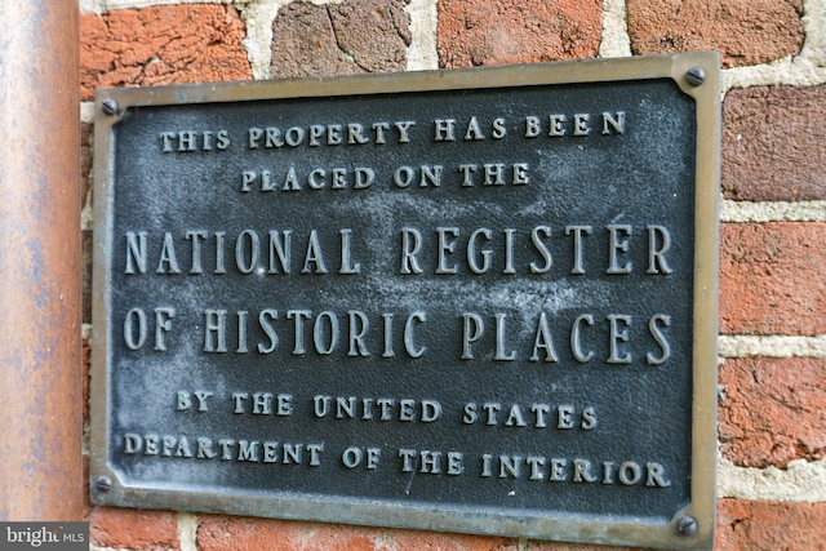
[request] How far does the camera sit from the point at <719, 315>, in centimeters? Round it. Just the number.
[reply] 74
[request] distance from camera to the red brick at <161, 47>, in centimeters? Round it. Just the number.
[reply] 83
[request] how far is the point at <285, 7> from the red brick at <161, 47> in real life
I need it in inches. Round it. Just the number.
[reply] 4
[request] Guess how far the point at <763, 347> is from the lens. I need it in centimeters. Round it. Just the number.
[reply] 74
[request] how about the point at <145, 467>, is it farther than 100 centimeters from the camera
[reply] No.
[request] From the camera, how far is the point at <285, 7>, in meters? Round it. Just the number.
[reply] 0.81
